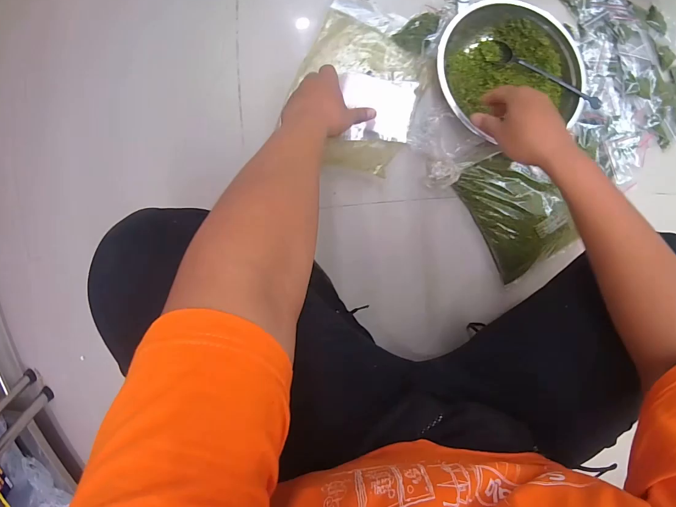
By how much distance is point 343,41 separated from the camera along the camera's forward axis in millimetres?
511

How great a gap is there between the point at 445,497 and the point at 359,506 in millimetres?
56

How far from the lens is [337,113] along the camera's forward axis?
44.3 centimetres

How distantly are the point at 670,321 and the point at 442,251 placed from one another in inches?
15.81

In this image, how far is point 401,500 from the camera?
7.42 inches

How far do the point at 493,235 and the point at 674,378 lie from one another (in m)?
0.38

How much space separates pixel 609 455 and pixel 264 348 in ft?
1.45

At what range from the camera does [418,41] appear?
49.8cm

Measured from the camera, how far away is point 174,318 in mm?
191

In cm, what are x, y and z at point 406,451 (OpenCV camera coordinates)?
(5.9, 18.5, 31.3)

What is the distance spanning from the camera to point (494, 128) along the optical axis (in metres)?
0.37

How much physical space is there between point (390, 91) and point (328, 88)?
0.12 meters

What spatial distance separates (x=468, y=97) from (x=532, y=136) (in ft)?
0.68

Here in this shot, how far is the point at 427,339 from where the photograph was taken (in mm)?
643

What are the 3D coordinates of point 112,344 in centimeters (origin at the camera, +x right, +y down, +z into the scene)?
(-21.8, 7.9, 30.4)

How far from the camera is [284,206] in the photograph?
28.2 centimetres

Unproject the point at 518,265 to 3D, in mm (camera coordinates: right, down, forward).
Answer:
(292, 16, 566)

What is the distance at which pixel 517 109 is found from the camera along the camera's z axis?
13.18 inches
